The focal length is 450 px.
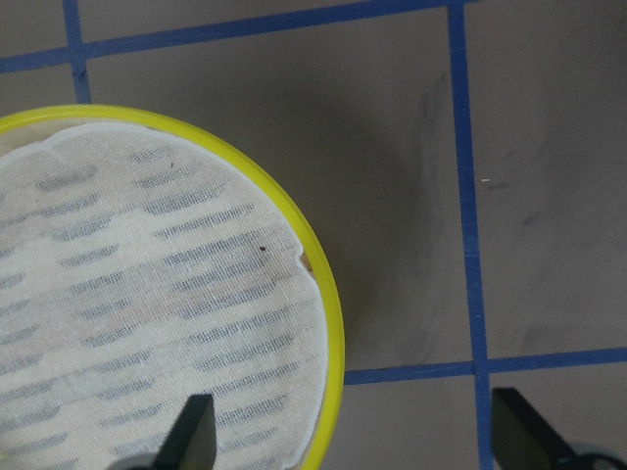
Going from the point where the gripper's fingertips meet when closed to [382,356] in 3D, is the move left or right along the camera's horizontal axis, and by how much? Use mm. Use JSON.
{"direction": "right", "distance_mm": 32}

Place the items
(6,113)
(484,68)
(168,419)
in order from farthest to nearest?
(6,113) → (484,68) → (168,419)

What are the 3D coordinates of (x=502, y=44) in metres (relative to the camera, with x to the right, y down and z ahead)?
(0.112, -0.115, 0.277)

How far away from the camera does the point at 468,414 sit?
0.31 meters

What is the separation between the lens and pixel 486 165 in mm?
287

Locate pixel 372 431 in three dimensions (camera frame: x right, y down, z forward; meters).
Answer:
(0.037, 0.138, 0.314)

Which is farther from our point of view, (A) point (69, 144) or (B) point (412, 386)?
(B) point (412, 386)

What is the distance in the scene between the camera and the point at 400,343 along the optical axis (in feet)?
1.00

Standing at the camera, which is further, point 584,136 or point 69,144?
point 584,136

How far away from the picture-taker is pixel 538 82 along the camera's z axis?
0.28 meters

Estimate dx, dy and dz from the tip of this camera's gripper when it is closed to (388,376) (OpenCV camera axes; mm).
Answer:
(36, 38, 149)

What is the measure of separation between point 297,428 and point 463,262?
0.492 ft

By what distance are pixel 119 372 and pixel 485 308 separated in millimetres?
222

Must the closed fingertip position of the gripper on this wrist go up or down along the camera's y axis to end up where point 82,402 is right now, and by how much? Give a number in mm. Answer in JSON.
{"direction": "down", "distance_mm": 25}

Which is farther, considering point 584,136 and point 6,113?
point 6,113

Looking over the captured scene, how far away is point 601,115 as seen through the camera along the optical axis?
27.9cm

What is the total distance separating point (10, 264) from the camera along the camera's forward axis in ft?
0.73

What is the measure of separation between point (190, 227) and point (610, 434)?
0.31 m

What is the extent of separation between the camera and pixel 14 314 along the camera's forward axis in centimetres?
22.4

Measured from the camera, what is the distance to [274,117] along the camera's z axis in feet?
0.95

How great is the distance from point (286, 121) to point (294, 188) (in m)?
0.04

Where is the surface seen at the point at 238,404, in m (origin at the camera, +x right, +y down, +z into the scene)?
(-0.040, 0.085, 0.222)

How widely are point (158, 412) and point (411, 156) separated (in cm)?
20.6

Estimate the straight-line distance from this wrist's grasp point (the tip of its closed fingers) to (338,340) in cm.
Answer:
3.6

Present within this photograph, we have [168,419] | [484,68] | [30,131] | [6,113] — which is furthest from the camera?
[6,113]

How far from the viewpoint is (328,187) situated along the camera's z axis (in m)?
0.29

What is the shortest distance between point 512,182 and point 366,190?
0.303ft
